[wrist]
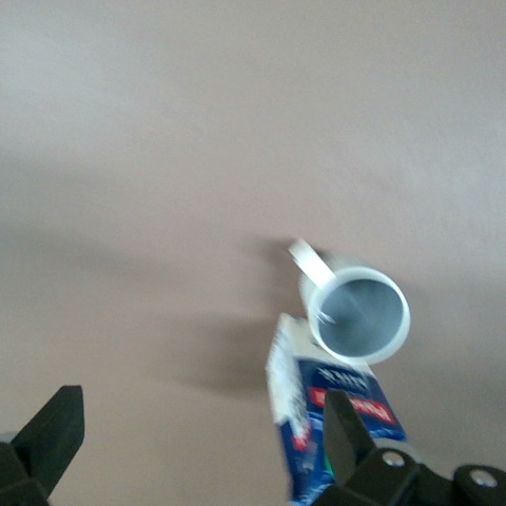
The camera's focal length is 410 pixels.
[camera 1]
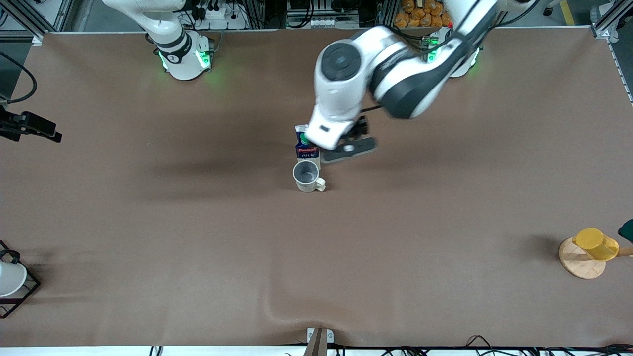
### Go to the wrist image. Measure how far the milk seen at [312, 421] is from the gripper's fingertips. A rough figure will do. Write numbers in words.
Fourteen centimetres

